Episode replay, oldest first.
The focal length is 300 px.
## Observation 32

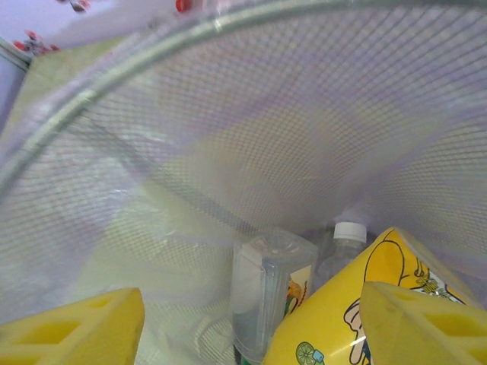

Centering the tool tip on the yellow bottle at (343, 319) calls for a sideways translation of 56 millimeters right.
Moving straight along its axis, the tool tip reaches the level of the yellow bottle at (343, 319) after 54 millimeters.
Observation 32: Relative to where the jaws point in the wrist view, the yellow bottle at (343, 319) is 73 millimeters down.
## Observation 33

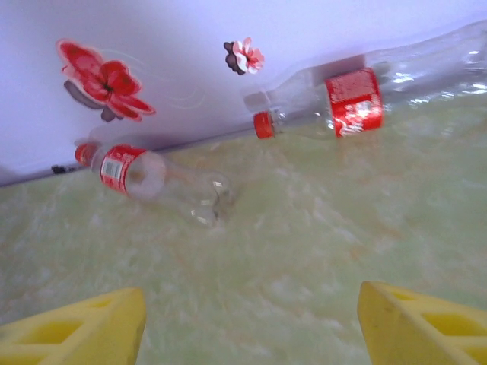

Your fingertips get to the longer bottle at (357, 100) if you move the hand 103 millimeters right, 27 millimeters up and 212 millimeters forward.
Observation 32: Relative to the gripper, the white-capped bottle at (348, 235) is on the right.
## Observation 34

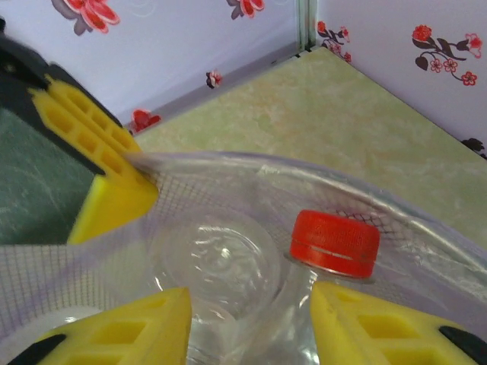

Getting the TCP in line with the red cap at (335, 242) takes 28 millimeters right and 14 millimeters up.
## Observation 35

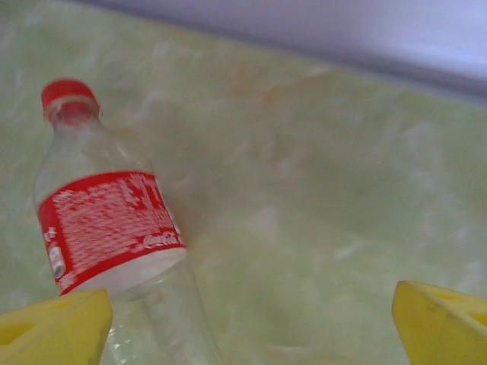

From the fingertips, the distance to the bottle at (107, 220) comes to 79 millimeters.
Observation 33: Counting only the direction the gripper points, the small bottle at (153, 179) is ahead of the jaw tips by 255 millimeters.
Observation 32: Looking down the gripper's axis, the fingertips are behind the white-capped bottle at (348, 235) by 167 millimeters.
